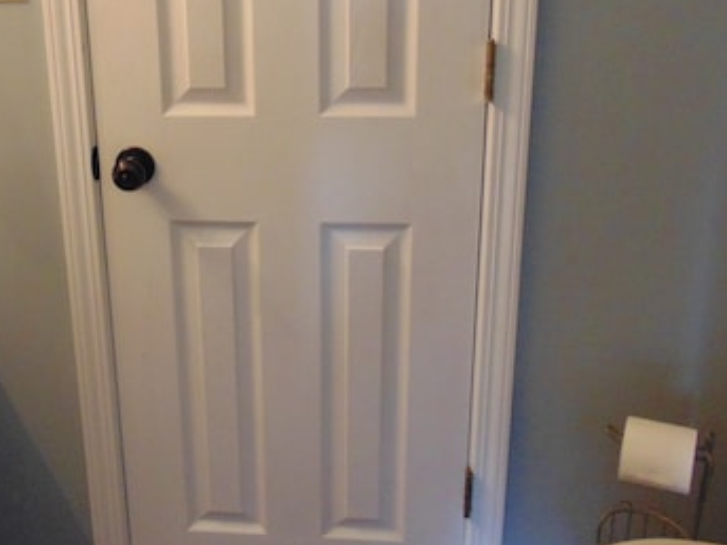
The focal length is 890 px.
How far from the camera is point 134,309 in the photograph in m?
1.49

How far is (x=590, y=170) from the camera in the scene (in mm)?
1407

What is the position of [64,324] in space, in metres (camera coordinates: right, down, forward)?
(-0.52, 0.09, 1.50)

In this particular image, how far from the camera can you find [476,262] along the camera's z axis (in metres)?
1.46

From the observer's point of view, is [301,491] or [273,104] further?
[301,491]

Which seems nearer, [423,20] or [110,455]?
[423,20]

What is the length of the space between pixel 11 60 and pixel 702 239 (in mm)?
1107

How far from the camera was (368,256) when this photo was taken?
1.46m

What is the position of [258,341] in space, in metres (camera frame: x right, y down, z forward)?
(-0.18, 0.12, 1.52)

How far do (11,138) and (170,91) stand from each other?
0.91 feet

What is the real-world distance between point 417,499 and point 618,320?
471 millimetres

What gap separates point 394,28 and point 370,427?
685 millimetres

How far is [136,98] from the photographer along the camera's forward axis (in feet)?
4.41

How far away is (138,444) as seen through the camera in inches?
62.8

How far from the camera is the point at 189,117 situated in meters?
1.36

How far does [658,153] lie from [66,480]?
3.80ft

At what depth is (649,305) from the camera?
4.89 ft

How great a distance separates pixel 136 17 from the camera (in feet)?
4.24

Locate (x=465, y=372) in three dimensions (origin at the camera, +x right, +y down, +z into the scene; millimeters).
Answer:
(166, 164, 1538)

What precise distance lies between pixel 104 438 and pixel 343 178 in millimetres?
643
